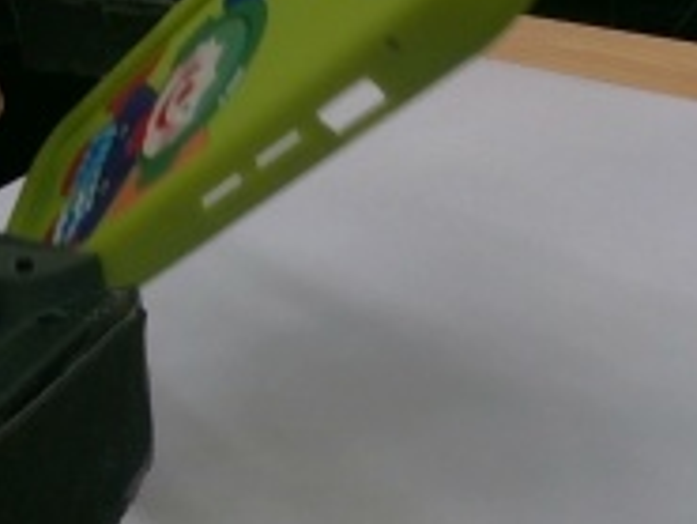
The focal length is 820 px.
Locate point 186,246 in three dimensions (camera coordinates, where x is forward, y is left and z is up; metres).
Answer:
(0.148, 0.028, 0.003)

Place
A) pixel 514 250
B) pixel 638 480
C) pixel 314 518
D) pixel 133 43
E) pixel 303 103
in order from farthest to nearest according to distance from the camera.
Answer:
1. pixel 514 250
2. pixel 314 518
3. pixel 638 480
4. pixel 133 43
5. pixel 303 103

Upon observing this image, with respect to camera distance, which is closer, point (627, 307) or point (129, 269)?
point (129, 269)

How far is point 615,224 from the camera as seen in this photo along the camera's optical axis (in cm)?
36.3

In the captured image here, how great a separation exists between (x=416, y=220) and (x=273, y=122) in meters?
0.282

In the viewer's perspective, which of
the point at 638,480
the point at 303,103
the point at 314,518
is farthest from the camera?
the point at 314,518

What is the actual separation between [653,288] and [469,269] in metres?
0.082

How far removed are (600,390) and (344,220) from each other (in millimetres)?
175

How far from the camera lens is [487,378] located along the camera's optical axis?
0.312 m

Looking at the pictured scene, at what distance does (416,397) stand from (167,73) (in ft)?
0.570

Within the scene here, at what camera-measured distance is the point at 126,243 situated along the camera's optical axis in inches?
5.98

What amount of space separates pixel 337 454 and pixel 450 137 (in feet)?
0.730

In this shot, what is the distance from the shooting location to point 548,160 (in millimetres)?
419

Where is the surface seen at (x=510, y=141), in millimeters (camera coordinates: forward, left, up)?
(442, -89, 65)

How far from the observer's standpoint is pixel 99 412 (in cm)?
8.1

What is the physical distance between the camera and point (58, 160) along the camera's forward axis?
0.716 ft

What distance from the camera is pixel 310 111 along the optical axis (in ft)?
0.411

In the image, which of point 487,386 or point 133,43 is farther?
point 487,386

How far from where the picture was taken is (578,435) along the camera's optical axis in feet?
0.918

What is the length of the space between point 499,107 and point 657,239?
0.156 meters

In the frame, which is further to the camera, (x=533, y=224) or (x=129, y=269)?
(x=533, y=224)

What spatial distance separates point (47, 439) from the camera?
0.238 ft

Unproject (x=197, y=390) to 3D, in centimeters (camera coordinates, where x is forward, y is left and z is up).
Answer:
(35.3, 6.3, -5.5)
